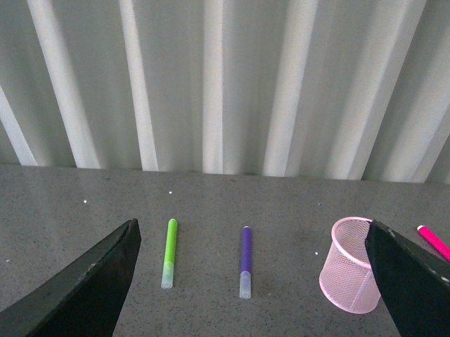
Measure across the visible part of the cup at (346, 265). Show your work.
Real span ≈ 12.8 cm
Edges: (342, 218), (352, 313)
Apparent span = √((352 - 342)² + (313 - 218)²) = 96 px
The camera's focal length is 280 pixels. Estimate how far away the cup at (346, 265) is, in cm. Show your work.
Distance from the camera = focal length · real span / apparent span = 280 · 12.8 / 96 = 37.3 cm
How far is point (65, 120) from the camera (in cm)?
59.7
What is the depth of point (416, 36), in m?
0.537
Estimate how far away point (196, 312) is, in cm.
36.7
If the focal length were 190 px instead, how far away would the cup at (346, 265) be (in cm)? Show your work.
Distance from the camera = focal length · real span / apparent span = 190 · 12.8 / 96 = 25.3 cm
